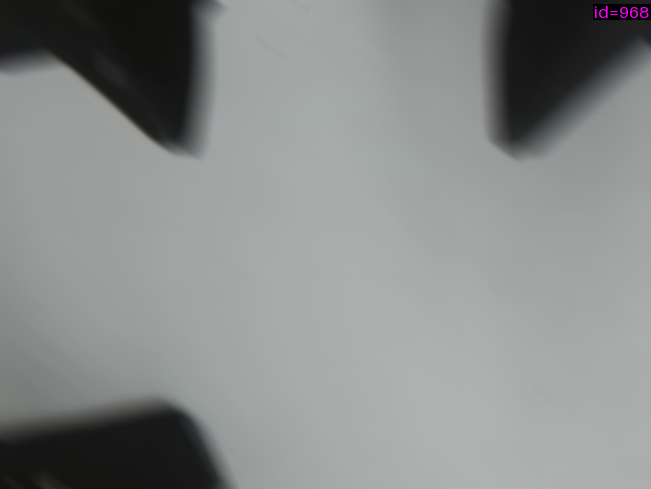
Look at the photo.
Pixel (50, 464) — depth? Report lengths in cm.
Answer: 37.6cm
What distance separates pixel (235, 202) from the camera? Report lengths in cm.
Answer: 33.7cm
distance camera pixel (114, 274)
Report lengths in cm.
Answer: 35.9cm
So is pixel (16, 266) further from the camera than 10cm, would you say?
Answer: yes
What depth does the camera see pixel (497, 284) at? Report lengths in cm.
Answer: 34.5cm
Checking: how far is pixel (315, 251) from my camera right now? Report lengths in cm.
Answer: 34.5cm
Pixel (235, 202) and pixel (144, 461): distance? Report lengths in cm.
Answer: 14.1cm
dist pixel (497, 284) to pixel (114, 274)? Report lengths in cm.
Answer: 18.4cm
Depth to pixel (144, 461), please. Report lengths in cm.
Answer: 36.8cm
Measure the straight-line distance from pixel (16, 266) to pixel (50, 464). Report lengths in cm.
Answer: 10.2cm
